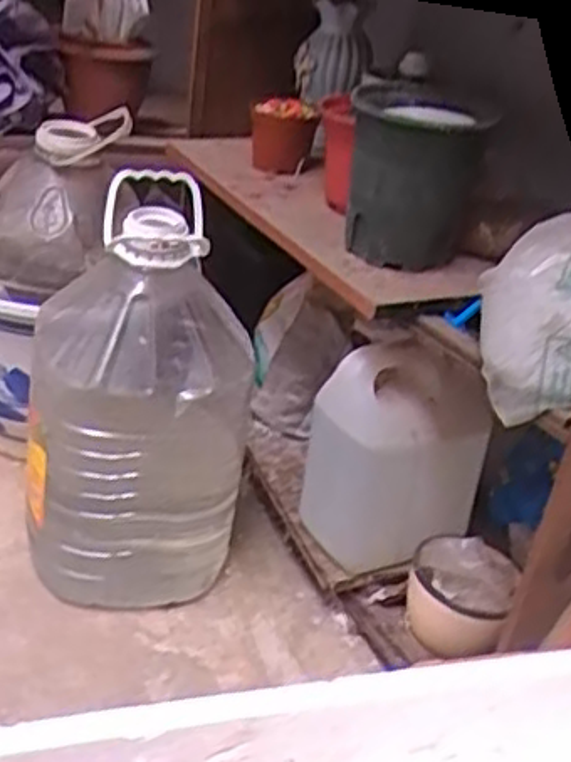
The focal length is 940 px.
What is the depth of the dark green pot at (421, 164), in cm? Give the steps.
Endpoints: (420, 83), (420, 272)
Real size ≈ 20.4 cm
Size in the image = 272 - 83 = 189 px
Distance = focal length · real size / size in the image = 940 · 20.4 / 189 = 101.5 cm
